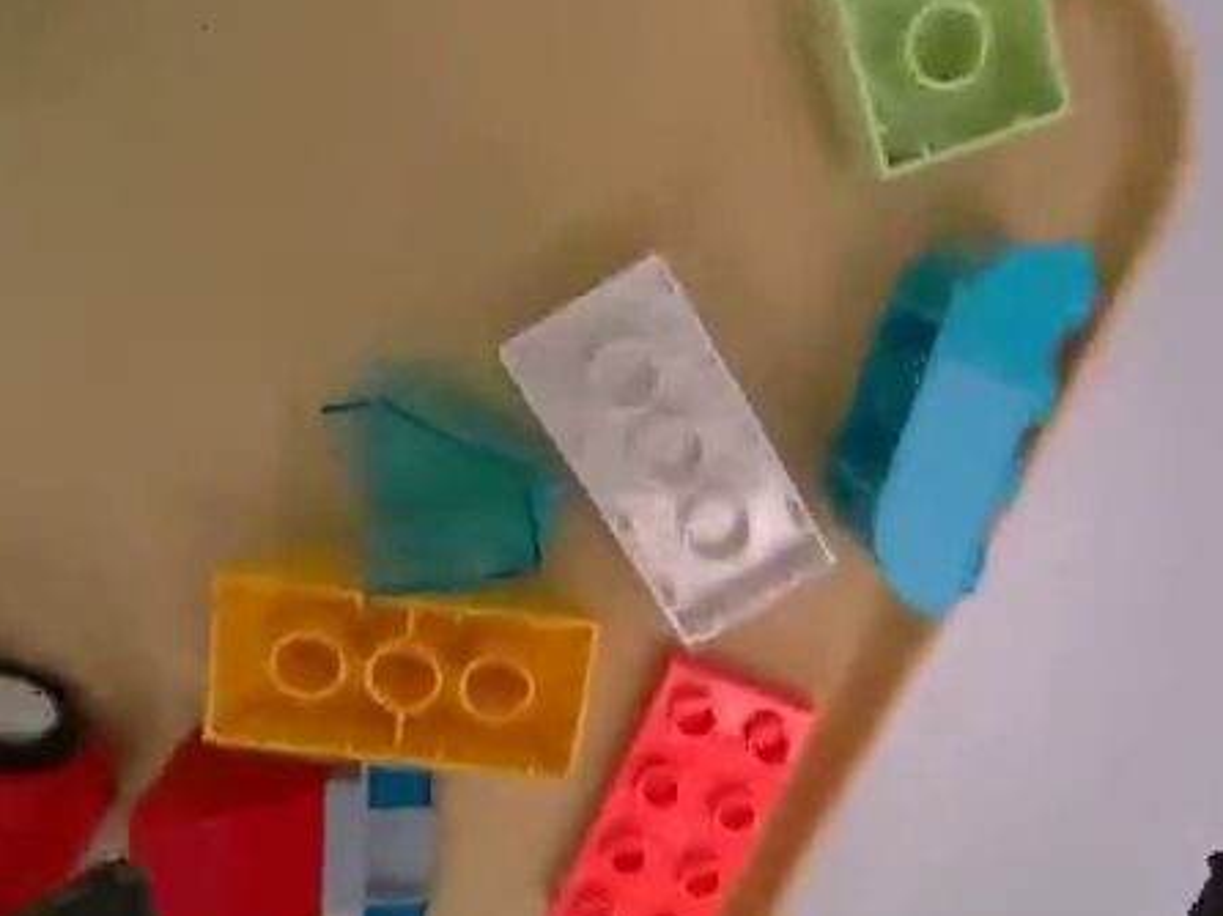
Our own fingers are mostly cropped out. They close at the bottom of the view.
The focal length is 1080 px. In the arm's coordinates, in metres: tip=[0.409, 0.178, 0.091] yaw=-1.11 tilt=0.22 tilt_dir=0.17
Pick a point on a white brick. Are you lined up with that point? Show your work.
White brick: at (667, 448)
Where the gripper would land: (645, 581)
Error right in the image: about 0.004 m
Error up in the image: about 0.025 m
Image right, in the arm's axes = (cos(yaw), sin(yaw)) = (cos(-1.11), sin(-1.11)) = (0.445, -0.896)
Image up, in the arm's axes = (-sin(yaw), cos(yaw)) = (0.896, 0.445)
Move = error right * image right + error up * image up = 0.004 * (0.445, -0.896) + 0.025 * (0.896, 0.445) = (0.024, 0.008) m
New position = tip + move = (0.409, 0.178) + (0.024, 0.008) = (0.433, 0.186) m
Length of the move = sqrt(0.024^2 + 0.008^2) = 0.025 m
Lined up (within 0.02 m)? 0.025 >= 0.02, so no
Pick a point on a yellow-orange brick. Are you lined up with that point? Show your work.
Yellow-orange brick: at (401, 673)
Where the gripper would land: (645, 581)
Error right in the image: about -0.043 m
Error up in the image: about -0.012 m
Image right, in the arm's axes = (cos(yaw), sin(yaw)) = (cos(-1.11), sin(-1.11)) = (0.445, -0.896)
Image up, in the arm's axes = (-sin(yaw), cos(yaw)) = (0.896, 0.445)
Move = error right * image right + error up * image up = -0.043 * (0.445, -0.896) + (-0.012) * (0.896, 0.445) = (-0.030, 0.033) m
New position = tip + move = (0.409, 0.178) + (-0.030, 0.033) = (0.379, 0.211) m
Length of the move = sqrt((-0.030)^2 + 0.033^2) = 0.045 m
Lined up (within 0.02 m)? 0.045 >= 0.02, so no
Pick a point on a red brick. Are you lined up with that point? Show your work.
Red brick: at (678, 810)
Where the gripper would land: (645, 581)
Error right in the image: about 0.006 m
Error up in the image: about -0.049 m
Image right, in the arm's axes = (cos(yaw), sin(yaw)) = (cos(-1.11), sin(-1.11)) = (0.445, -0.896)
Image up, in the arm's axes = (-sin(yaw), cos(yaw)) = (0.896, 0.445)
Move = error right * image right + error up * image up = 0.006 * (0.445, -0.896) + (-0.049) * (0.896, 0.445) = (-0.041, -0.027) m
New position = tip + move = (0.409, 0.178) + (-0.041, -0.027) = (0.368, 0.151) m
Length of the move = sqrt((-0.041)^2 + (-0.027)^2) = 0.049 m
Lined up (within 0.02 m)? 0.049 >= 0.02, so no
